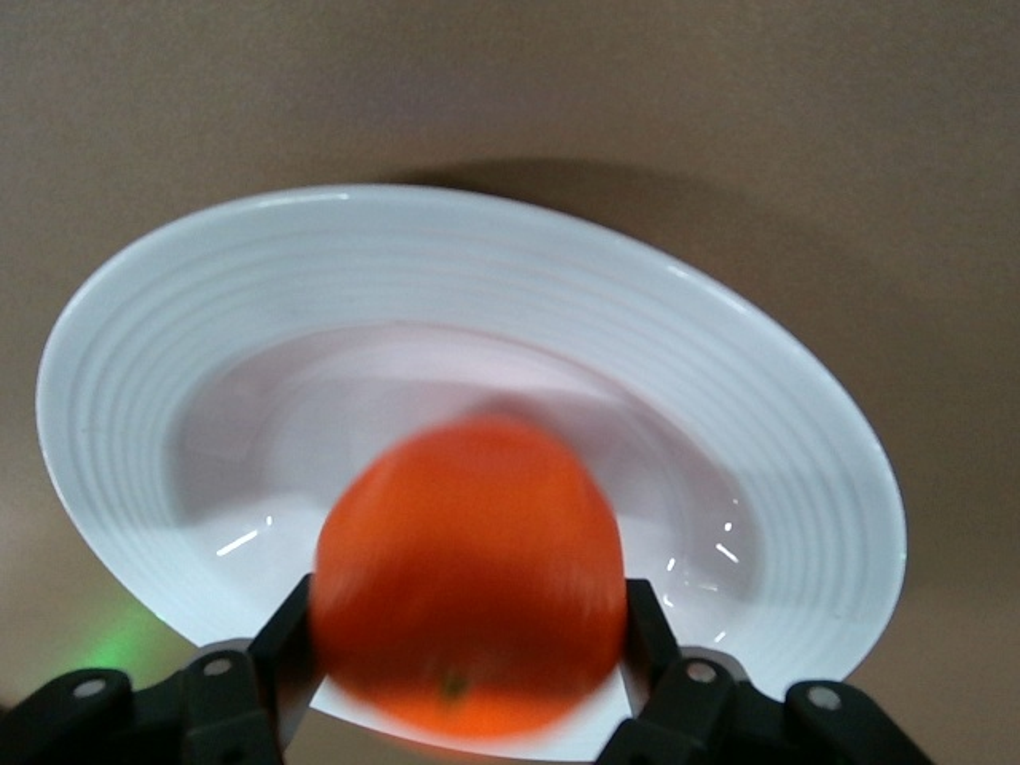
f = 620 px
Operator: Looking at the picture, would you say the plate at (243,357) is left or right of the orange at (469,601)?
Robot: Left.
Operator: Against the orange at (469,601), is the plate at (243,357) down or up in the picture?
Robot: Up.
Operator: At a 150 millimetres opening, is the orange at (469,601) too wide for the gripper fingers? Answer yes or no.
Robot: No.
